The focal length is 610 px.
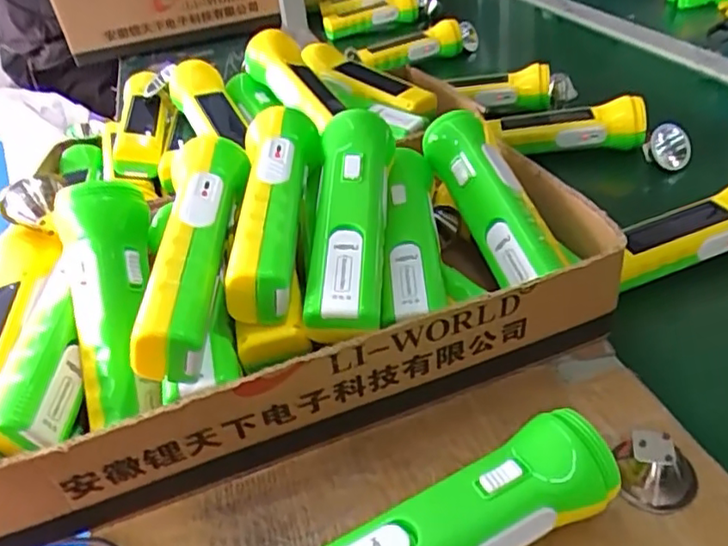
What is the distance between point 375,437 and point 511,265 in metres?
0.138

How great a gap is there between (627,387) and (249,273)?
9.60 inches

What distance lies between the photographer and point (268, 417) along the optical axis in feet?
1.115

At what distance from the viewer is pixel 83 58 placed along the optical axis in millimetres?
1059

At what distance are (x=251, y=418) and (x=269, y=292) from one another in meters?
0.071

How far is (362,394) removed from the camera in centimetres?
35.7

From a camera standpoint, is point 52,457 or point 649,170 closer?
point 52,457

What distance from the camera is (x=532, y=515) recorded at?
0.286 m

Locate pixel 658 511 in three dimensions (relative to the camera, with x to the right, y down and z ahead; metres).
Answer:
(0.152, 0.123, 0.317)

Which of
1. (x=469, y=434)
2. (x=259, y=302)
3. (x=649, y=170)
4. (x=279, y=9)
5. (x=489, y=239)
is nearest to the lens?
(x=259, y=302)

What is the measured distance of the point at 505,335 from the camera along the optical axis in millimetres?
372

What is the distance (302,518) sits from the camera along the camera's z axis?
1.113 feet

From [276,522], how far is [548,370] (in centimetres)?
19.6

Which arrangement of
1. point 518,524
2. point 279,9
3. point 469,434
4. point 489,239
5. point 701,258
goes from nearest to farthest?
1. point 518,524
2. point 469,434
3. point 489,239
4. point 701,258
5. point 279,9

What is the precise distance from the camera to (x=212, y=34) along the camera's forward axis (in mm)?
1043

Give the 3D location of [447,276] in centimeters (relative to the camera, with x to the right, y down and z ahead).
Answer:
(5.4, 0.2, 40.2)

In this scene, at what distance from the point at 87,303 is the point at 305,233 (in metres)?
0.144

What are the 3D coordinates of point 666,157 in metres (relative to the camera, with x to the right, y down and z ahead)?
(0.300, -0.115, 0.609)

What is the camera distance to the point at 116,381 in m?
0.337

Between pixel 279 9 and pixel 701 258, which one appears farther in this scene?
pixel 279 9

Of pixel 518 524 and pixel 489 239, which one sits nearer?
pixel 518 524

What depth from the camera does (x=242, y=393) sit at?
0.321m
